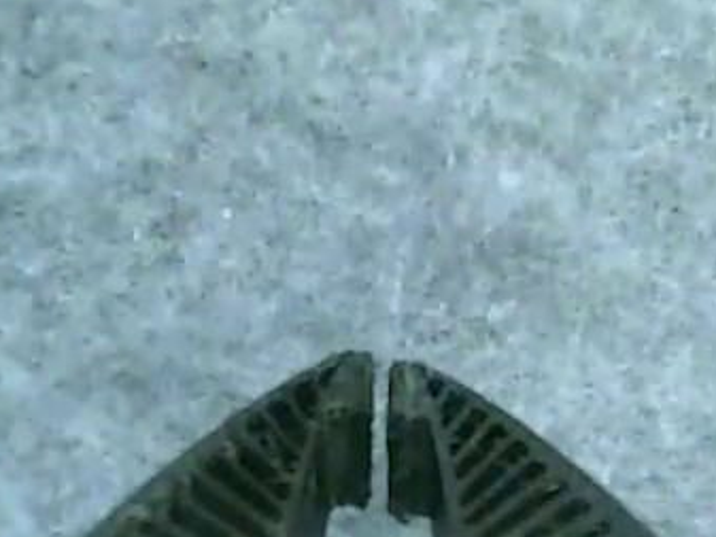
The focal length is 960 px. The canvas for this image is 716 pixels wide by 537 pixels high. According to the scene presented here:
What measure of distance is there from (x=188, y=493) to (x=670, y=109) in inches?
3.40

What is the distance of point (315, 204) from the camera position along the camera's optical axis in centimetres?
13.8

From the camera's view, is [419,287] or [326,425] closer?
[326,425]

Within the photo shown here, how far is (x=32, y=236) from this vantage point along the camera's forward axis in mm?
140

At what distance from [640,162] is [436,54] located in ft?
0.112

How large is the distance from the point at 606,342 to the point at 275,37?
6.6 cm

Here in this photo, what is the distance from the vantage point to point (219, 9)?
0.460 feet

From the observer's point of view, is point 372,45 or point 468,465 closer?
point 468,465

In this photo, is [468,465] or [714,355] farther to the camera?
[714,355]

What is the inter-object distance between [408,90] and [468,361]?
0.040 meters

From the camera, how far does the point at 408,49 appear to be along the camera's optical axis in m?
0.139

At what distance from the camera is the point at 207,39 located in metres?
0.140

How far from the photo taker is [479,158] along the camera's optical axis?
0.452ft

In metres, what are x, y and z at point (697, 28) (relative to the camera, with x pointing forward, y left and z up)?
(0.138, -0.051, 0.036)

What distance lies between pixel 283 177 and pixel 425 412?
44 mm

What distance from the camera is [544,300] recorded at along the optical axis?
137 mm

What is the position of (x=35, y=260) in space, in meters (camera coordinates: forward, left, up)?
(0.139, 0.045, 0.001)

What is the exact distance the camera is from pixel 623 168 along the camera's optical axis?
13.7 cm

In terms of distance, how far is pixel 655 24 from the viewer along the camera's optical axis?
138 mm

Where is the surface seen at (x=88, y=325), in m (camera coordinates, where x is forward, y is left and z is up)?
(0.139, 0.037, -0.008)

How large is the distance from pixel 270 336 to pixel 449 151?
1.45 inches
